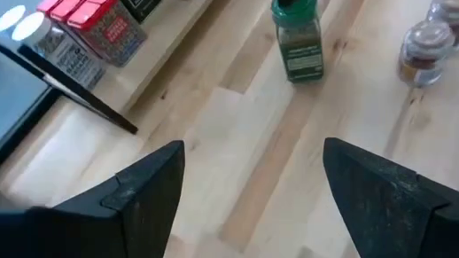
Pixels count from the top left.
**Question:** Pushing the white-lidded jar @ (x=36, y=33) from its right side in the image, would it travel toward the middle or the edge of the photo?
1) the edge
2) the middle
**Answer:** 1)

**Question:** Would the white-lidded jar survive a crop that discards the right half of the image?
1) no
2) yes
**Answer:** 2)

